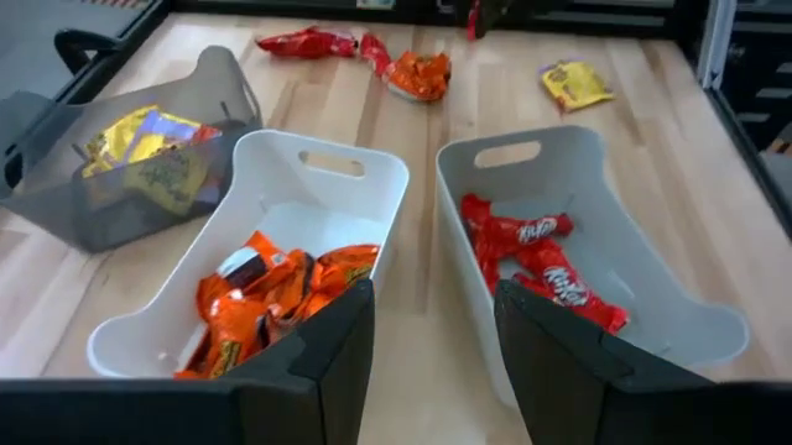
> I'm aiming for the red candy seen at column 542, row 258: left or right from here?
Right.
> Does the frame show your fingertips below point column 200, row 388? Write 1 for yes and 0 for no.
0.
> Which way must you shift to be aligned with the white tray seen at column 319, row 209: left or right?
Left.
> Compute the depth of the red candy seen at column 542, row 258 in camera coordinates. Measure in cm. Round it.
32 centimeters.
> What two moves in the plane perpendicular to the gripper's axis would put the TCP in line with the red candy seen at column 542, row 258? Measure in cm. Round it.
Right: 10 centimeters, then down: 8 centimeters.
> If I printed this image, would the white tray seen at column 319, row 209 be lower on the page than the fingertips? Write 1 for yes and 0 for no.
0.
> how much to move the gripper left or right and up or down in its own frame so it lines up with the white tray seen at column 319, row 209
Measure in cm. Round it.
Left: 8 centimeters, then down: 5 centimeters.
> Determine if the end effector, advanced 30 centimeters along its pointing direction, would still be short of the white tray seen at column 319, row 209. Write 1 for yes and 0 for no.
0
